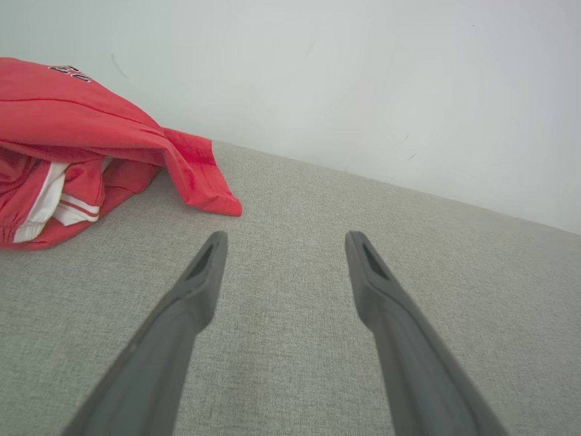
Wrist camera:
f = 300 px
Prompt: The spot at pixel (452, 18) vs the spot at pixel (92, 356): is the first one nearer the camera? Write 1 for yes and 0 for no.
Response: 0

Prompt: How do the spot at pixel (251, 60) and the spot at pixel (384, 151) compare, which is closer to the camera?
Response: the spot at pixel (251, 60)

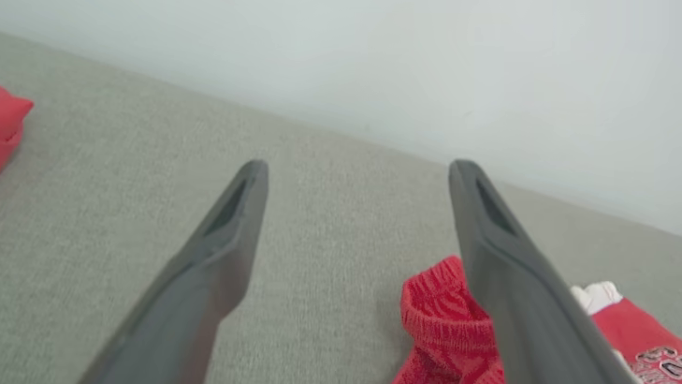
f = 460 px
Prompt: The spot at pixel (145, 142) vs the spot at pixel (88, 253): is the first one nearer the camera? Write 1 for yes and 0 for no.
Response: 0

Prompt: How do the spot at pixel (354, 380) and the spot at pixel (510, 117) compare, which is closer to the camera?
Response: the spot at pixel (354, 380)

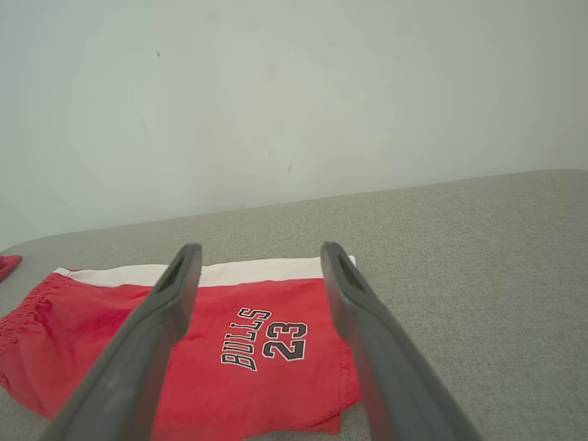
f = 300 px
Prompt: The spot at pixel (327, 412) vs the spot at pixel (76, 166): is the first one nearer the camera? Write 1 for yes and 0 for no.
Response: 1

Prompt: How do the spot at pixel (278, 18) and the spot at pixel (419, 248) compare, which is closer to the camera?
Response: the spot at pixel (419, 248)

